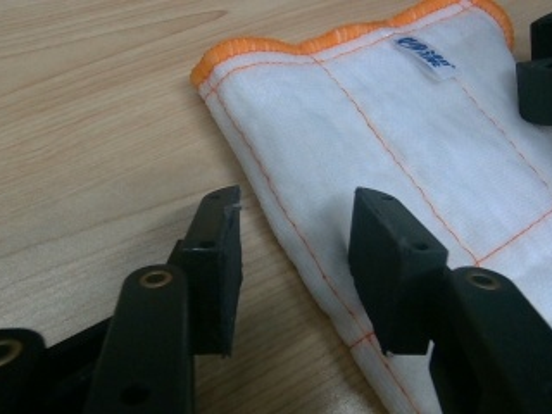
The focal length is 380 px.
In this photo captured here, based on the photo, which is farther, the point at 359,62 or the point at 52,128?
the point at 359,62

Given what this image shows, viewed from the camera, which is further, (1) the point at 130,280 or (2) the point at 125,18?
(2) the point at 125,18

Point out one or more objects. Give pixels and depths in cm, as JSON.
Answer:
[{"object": "cloth", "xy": [430, 163], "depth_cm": 12.8}]

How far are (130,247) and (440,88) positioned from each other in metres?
0.124

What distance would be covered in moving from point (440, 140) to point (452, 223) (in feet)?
0.104

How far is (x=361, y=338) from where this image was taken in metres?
0.101

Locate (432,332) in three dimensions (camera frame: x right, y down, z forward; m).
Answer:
(0.030, 0.024, 0.073)

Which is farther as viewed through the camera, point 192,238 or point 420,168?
point 420,168

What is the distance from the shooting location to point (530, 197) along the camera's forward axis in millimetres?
130

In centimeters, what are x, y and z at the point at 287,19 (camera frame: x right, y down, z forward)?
(0.5, -7.9, 15.8)

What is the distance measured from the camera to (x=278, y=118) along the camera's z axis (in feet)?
0.384

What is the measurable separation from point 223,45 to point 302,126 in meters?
0.039

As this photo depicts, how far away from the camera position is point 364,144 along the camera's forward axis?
12.5 cm

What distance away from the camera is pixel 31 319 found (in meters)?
0.093

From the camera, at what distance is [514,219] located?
0.125 m

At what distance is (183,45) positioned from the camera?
142mm

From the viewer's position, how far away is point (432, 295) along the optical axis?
7.2cm

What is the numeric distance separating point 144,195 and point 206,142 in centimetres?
2.8
